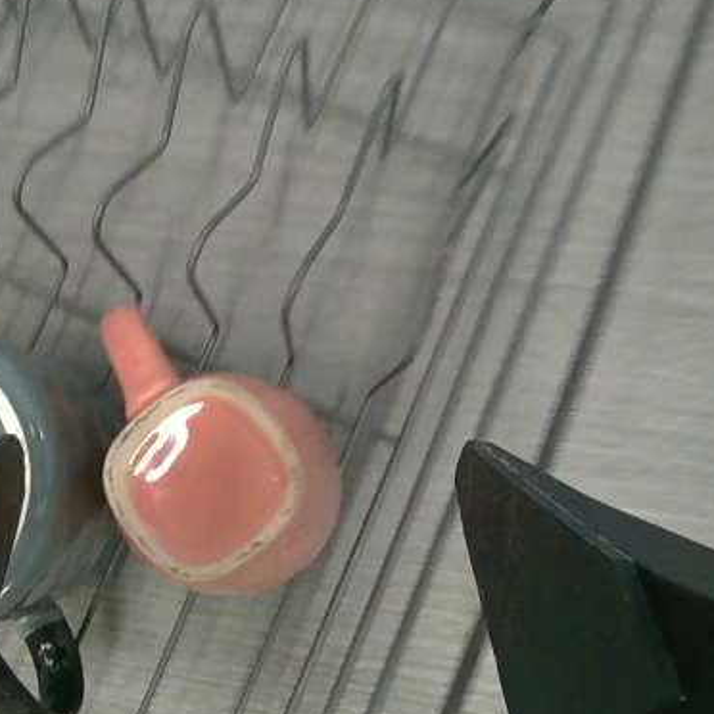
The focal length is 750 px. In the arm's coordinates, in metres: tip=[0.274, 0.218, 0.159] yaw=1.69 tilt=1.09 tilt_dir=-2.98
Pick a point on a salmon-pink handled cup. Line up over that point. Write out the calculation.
Salmon-pink handled cup: at (219, 467)
Going straight down, the gripper lands at: (247, 470)
Gap right in the picture ~ -0.007 m
Gap up in the picture ~ 0.001 m
Picture right, in the arm's axes = (cos(yaw), sin(yaw)) = (cos(1.69), sin(1.69)) = (-0.119, 0.993)
Picture up, in the arm's axes = (-sin(yaw), cos(yaw)) = (-0.993, -0.119)
Move = gap right * picture right + gap up * picture up = -0.007 * (-0.119, 0.993) + 0.001 * (-0.993, -0.119) = (0.000, -0.007) m
New position = tip + move = (0.274, 0.218) + (0.000, -0.007) = (0.274, 0.211) m
Distance to move = sqrt(0.000**2 + (-0.007)**2) = 0.007 m
Lined up to begin with (within 0.02 m)? 0.007 < 0.02, so yes
